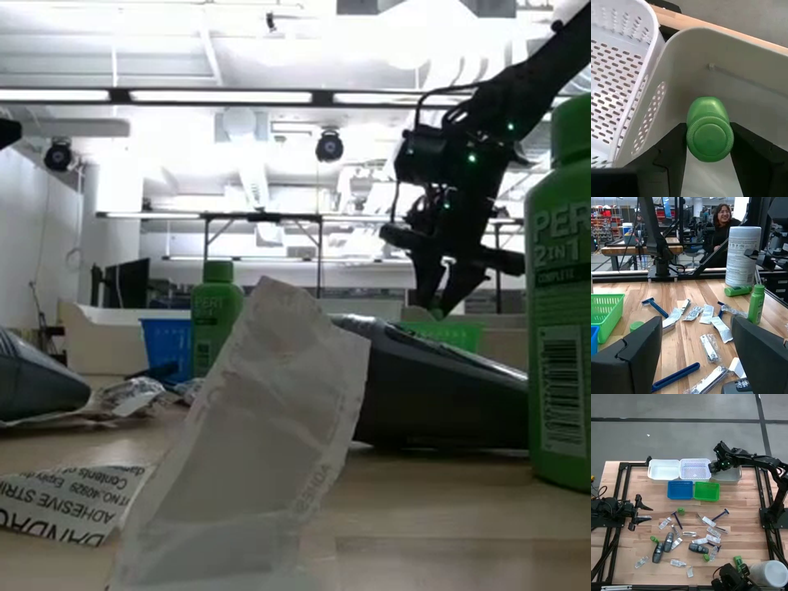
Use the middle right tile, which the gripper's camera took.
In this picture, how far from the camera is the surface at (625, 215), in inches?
164.8
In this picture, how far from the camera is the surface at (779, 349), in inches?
2.7
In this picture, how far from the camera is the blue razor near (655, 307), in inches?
19.8
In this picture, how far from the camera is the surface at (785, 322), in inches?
17.5
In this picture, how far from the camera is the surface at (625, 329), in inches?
16.4
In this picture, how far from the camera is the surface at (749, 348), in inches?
3.4
